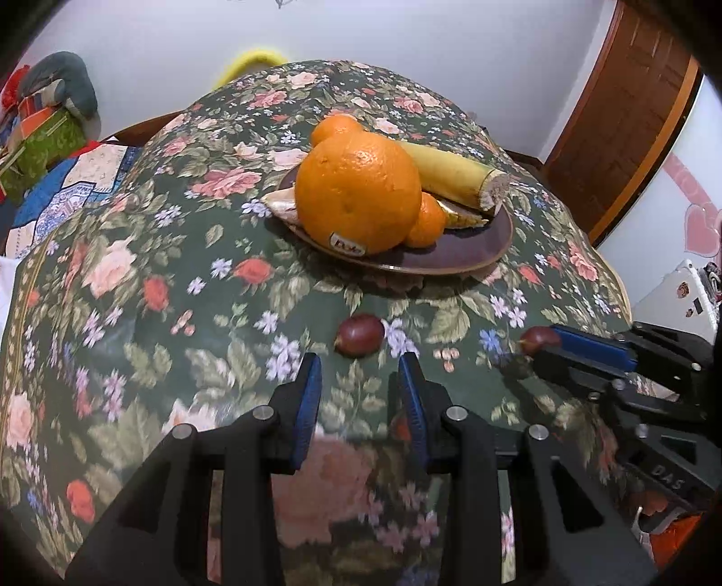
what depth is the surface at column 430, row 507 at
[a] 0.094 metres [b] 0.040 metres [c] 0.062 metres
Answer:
a
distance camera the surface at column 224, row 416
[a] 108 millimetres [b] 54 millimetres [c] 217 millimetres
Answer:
a
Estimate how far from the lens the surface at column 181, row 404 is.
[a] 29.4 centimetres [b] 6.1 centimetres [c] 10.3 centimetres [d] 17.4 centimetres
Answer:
c
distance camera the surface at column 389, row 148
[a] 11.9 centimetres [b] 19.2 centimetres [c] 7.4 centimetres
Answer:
a
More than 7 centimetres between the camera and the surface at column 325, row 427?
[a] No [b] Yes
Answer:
b
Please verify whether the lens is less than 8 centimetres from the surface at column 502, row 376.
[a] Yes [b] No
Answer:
b
